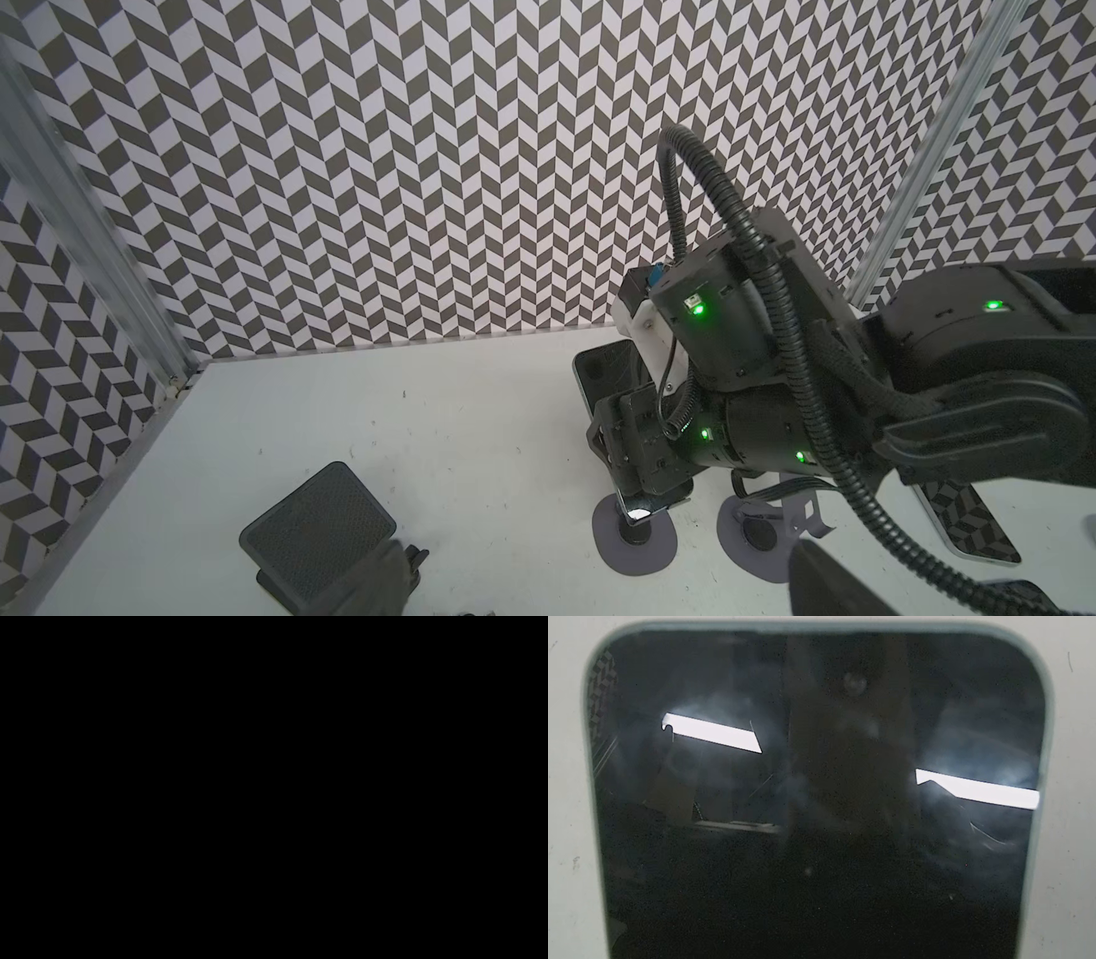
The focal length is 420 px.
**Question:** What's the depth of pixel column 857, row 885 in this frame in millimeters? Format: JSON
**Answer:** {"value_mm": 68}

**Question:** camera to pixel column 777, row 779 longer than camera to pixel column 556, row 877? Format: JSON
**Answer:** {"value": false}

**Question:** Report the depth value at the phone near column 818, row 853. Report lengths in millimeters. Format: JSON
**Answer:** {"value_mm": 66}

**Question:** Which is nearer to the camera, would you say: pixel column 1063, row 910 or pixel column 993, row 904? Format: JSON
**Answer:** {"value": "pixel column 993, row 904"}

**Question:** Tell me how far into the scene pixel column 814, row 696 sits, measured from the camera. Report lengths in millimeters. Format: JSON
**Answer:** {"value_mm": 61}

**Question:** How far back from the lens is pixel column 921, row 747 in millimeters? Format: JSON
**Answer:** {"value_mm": 62}

